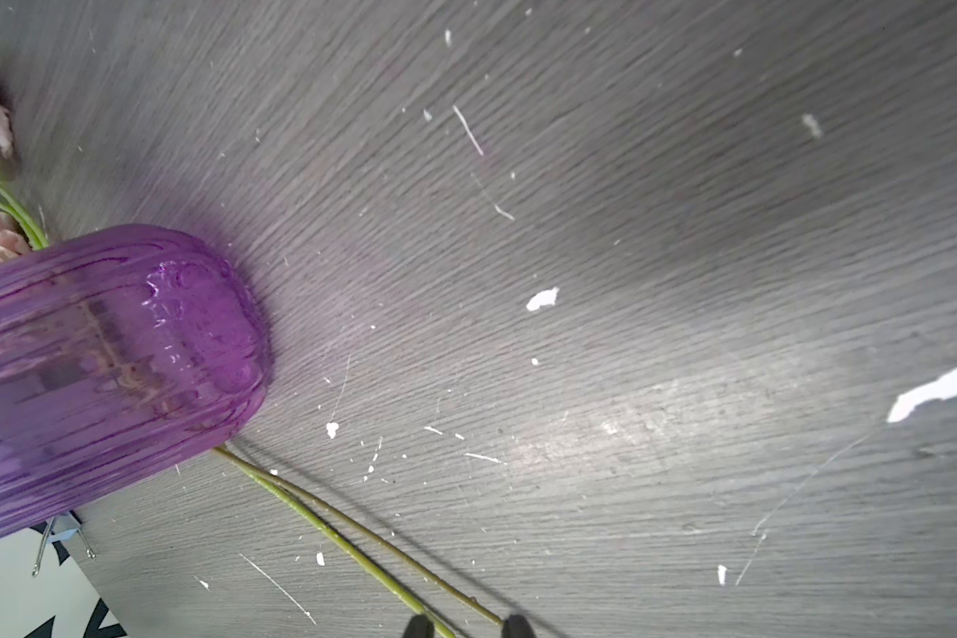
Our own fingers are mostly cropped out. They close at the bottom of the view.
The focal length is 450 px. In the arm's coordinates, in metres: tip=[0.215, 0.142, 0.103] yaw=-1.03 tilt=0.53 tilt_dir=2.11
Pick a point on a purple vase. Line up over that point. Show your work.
Purple vase: pixel (45, 387)
Where the gripper would land: (596, 418)
Error right in the image: about -0.187 m
Error up in the image: about 0.006 m
Image right, in the arm's axes = (cos(yaw), sin(yaw)) = (cos(-1.03), sin(-1.03)) = (0.515, -0.857)
Image up, in the arm's axes = (-sin(yaw), cos(yaw)) = (0.857, 0.515)
Move = error right * image right + error up * image up = -0.187 * (0.515, -0.857) + 0.006 * (0.857, 0.515) = (-0.091, 0.163) m
New position = tip + move = (0.215, 0.142) + (-0.091, 0.163) = (0.124, 0.305) m
Length of the move = sqrt((-0.091)^2 + 0.163^2) = 0.187 m
Lined up to begin with (within 0.02 m)? 0.187 >= 0.02, so no
